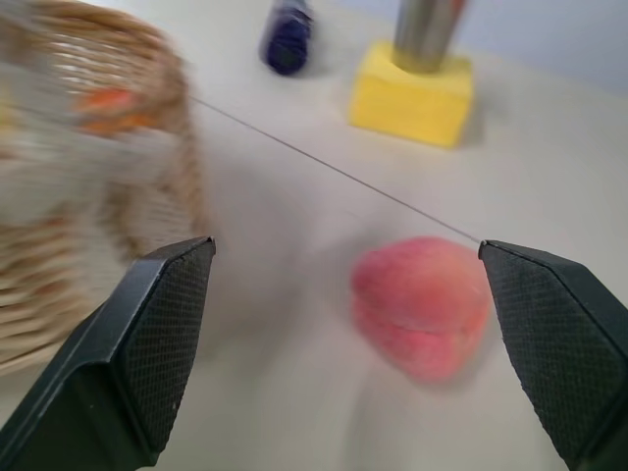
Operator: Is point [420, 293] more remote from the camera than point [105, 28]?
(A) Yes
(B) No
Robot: (B)
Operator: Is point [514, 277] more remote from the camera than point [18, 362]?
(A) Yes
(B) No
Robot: (B)
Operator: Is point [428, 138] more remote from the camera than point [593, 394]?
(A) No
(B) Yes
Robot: (B)
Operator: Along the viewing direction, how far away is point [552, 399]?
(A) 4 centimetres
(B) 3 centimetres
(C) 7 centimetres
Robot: (C)
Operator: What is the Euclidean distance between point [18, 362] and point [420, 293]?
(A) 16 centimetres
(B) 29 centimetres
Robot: (A)
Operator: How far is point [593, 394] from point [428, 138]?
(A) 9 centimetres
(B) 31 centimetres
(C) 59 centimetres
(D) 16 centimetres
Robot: (B)
